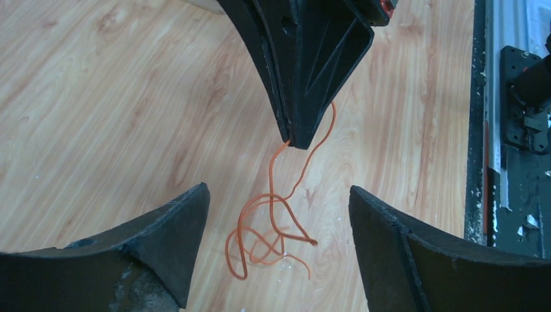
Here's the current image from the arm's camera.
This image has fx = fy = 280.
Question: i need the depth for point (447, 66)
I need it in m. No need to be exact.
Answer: Estimated at 0.46 meters.

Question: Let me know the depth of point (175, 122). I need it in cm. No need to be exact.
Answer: The camera is 36 centimeters from point (175, 122).

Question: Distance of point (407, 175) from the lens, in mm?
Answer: I'd say 374 millimeters.

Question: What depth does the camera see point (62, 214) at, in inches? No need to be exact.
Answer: Depth: 12 inches.

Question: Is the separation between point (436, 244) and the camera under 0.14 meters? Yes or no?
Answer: Yes.

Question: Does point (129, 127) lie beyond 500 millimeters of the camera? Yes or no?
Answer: No.

